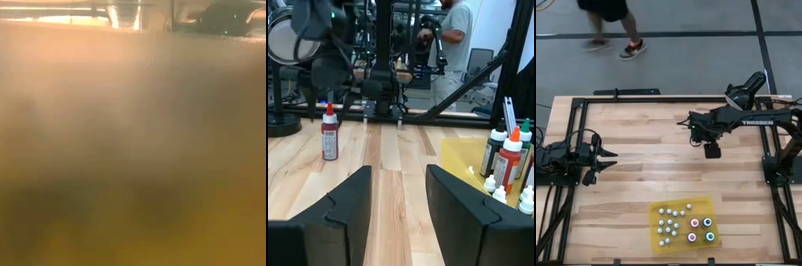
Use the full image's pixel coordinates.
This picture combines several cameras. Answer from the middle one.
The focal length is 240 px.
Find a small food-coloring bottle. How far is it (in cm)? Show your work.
Location: (328, 137)
Edges: (329, 102), (329, 160)
Span in pixels = 160 − 102 = 58 px
Actual span ≈ 12.2 cm
Depth = focal length × actual span / span in pixels = 240 × 12.2 / 58 = 50.5 cm
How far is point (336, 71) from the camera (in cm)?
38.0
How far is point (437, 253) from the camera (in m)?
0.30
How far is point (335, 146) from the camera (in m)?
0.50
